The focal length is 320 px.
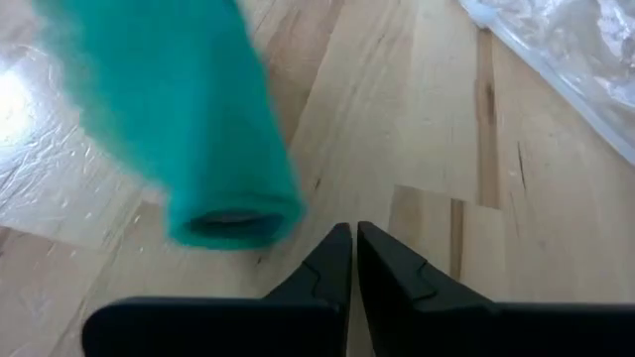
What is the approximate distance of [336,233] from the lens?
0.093 meters

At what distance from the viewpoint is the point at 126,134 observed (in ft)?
0.413

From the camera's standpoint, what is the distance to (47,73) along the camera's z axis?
14.3 centimetres

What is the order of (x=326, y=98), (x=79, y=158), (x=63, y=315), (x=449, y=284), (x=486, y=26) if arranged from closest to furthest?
(x=449, y=284), (x=63, y=315), (x=79, y=158), (x=326, y=98), (x=486, y=26)

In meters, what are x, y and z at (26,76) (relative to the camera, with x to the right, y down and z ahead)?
(-0.130, -0.046, 0.141)

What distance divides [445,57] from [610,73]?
9.1 cm

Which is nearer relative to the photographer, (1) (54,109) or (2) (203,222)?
(2) (203,222)

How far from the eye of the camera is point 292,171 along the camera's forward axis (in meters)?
0.128

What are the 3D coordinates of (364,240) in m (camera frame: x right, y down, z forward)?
(0.013, 0.016, 0.089)

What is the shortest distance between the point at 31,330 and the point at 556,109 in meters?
0.228

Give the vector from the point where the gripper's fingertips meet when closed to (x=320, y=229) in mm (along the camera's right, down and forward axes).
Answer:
(-10, -1, 8)

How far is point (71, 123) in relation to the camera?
131mm

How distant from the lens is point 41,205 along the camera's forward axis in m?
0.112

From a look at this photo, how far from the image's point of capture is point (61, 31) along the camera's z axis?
157mm

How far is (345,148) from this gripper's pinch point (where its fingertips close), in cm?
4.3

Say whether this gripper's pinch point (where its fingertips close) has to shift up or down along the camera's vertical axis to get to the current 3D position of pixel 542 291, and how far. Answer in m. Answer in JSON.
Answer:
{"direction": "down", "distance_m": 0.020}

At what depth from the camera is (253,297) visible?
103 millimetres

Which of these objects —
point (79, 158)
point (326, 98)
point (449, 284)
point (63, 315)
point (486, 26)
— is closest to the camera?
point (449, 284)

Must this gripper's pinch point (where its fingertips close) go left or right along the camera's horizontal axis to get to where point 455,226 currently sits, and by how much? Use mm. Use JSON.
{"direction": "right", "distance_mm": 42}

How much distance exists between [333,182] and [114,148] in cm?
8.7

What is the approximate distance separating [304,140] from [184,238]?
0.202ft

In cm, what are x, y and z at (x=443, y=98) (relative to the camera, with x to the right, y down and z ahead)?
(6.0, -4.0, 15.7)

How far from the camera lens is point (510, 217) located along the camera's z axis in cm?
12.6

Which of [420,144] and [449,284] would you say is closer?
[449,284]

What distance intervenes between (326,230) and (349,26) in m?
0.124

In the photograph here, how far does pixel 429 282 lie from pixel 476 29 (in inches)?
7.12
